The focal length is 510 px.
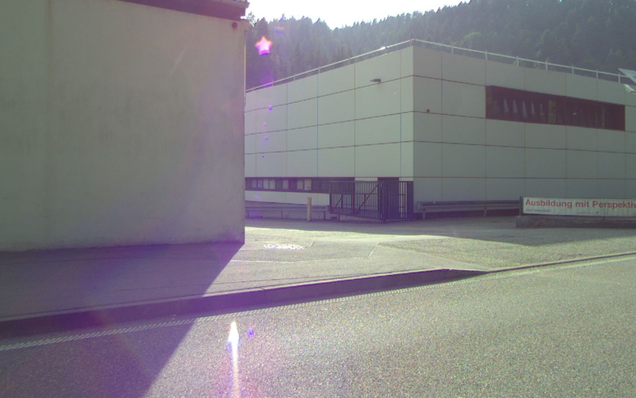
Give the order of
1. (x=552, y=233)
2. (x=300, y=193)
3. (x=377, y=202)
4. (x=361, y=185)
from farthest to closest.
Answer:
(x=300, y=193) → (x=361, y=185) → (x=377, y=202) → (x=552, y=233)

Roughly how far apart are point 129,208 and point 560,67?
26.1 meters

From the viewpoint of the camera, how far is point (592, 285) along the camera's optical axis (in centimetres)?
714

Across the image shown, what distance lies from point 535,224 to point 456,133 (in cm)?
897

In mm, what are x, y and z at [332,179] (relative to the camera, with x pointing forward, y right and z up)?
(23915, 615, 893)

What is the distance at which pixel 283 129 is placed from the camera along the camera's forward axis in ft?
96.9

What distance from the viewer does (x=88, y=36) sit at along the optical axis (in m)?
7.61

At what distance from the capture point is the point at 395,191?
74.0 ft

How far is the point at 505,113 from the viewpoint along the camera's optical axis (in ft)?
85.4

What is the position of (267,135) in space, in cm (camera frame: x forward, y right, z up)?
(3066, -311, 369)

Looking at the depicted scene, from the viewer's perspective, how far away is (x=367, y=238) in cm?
1075

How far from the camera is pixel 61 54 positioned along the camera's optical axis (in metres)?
7.37

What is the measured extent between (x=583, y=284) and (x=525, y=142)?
20917 millimetres

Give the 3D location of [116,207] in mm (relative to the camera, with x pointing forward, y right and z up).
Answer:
(8003, -3293, -132)

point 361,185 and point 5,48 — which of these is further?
point 361,185

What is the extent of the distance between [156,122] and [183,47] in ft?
4.53

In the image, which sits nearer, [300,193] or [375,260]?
[375,260]

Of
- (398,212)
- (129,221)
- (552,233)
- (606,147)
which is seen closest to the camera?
(129,221)

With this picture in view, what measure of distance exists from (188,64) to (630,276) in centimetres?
753

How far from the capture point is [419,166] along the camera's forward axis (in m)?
22.3

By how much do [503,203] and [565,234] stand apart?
45.8ft

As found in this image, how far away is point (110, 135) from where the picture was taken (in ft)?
25.9

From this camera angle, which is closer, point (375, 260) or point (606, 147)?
point (375, 260)
